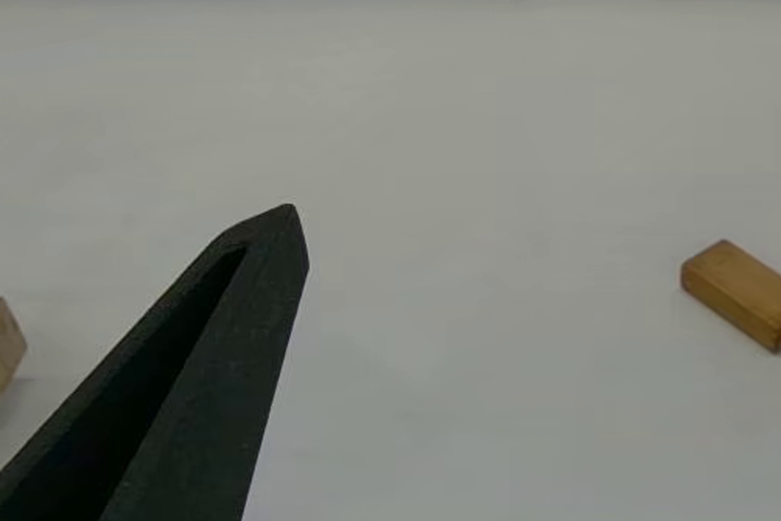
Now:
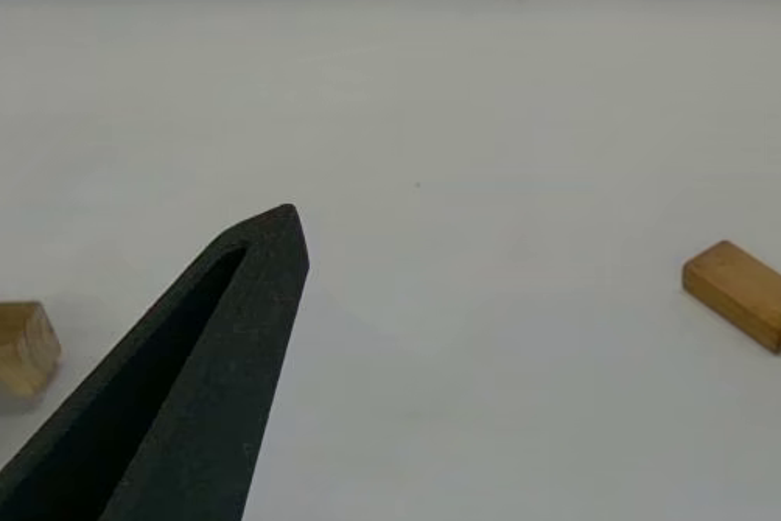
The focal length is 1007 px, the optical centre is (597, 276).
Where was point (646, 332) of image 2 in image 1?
[643, 332]
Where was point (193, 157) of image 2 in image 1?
[190, 158]
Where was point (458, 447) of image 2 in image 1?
[455, 447]
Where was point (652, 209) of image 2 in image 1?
[650, 209]
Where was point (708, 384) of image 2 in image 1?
[706, 385]
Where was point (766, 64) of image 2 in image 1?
[763, 64]
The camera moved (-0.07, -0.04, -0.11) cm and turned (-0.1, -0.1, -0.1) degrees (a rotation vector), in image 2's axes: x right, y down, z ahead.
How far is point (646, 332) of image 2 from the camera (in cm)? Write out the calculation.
In image 1: (643, 332)
Lens distortion: small
Without the rotation = (643, 332) rotated by (0.1, 0.1, 0.1) degrees = (645, 330)
Parallax in y = 330 − 332 = -2 px, too small to triangulate
Depth by eye ≈ 43.7 cm
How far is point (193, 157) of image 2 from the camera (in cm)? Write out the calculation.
In image 1: (190, 158)
Lens distortion: small
Without the rotation = (190, 158) rotated by (0.1, 0.1, 0.1) degrees = (192, 156)
Parallax in x = 192 − 193 = -1 px, too small to triangulate
Depth by eye ≈ 54.8 cm
